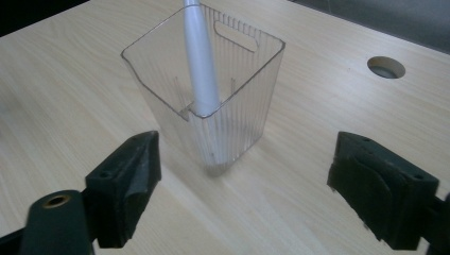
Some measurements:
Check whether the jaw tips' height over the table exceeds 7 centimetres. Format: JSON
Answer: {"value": true}
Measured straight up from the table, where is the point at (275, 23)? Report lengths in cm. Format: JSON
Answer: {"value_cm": 0.0}
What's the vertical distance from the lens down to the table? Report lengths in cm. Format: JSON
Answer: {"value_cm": 22.2}
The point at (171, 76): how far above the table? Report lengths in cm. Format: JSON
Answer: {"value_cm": 5.5}
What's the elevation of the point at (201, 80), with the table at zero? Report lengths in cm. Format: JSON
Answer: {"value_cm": 8.0}
